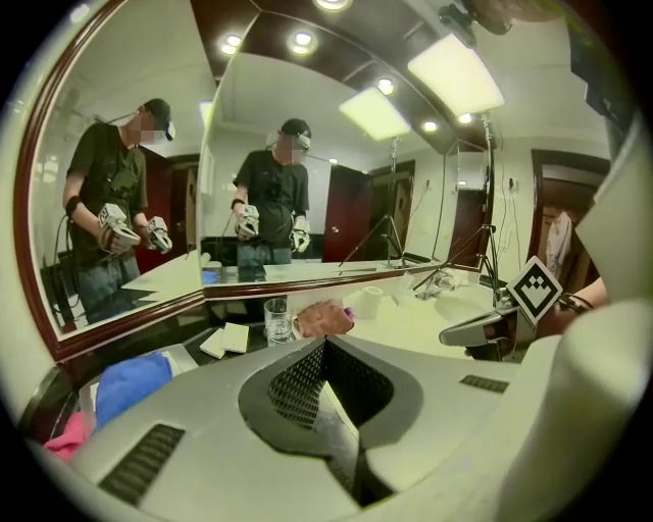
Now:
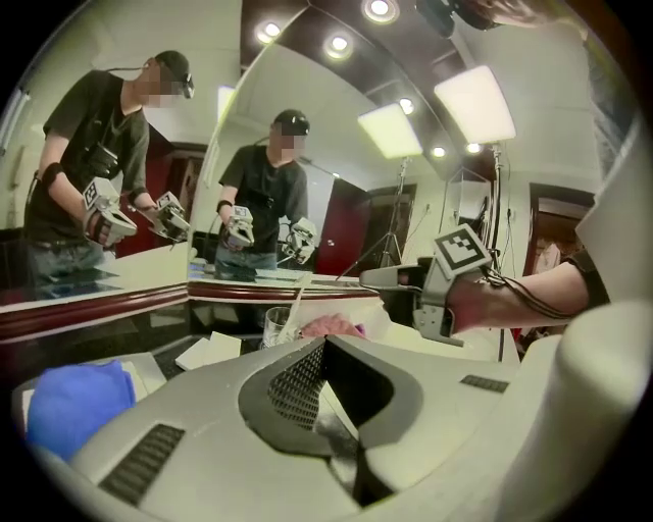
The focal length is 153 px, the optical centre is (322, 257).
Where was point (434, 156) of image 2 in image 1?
[426, 131]
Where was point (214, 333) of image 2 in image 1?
[228, 324]
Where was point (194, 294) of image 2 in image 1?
[210, 296]
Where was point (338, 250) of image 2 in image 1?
[343, 235]
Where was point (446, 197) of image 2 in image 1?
[445, 170]
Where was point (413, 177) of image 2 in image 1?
[409, 154]
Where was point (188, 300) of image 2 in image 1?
[205, 301]
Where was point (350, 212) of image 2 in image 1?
[352, 195]
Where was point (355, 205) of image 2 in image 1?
[356, 188]
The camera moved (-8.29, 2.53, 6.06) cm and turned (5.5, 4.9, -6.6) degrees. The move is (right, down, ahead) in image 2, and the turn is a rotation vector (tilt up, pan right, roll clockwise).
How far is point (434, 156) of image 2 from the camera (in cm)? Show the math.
Match in image 1: (426, 131)
Lens distortion: too large to triangulate
Depth by eye ≈ 100.0 cm
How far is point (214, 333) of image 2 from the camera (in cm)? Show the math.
Match in image 1: (228, 324)
Lens distortion: too large to triangulate
Depth by eye ≈ 26.1 cm
